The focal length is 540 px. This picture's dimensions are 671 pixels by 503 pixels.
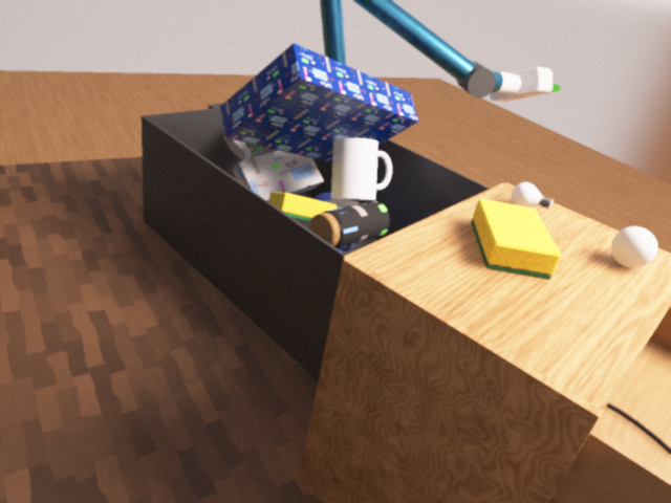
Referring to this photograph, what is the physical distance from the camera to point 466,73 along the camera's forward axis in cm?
117.9

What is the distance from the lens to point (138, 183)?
123.3cm

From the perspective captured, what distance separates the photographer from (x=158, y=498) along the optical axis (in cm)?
60.6

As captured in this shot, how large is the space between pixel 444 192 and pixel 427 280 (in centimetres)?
57.7

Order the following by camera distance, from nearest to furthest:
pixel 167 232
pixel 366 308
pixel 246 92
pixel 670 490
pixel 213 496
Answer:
pixel 670 490 → pixel 366 308 → pixel 213 496 → pixel 246 92 → pixel 167 232

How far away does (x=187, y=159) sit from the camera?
908 millimetres

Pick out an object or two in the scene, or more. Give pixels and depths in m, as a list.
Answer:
- ball [633,247]: 0.548 m
- bulb [528,196]: 0.640 m
- sponge [298,205]: 0.885 m

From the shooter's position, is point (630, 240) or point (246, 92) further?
point (246, 92)

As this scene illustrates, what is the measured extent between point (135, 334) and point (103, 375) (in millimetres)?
90

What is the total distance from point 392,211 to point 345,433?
644 millimetres

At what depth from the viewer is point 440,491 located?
49.8 centimetres

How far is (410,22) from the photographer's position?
1.157 m

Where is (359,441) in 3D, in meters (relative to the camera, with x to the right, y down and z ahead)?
(0.024, 0.195, 0.556)

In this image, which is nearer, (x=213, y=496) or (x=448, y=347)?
(x=448, y=347)

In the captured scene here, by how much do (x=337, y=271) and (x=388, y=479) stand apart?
263 millimetres

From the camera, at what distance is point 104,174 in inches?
49.01

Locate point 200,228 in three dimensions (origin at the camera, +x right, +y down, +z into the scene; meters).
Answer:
(-0.232, -0.039, 0.936)

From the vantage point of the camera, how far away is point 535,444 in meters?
0.414
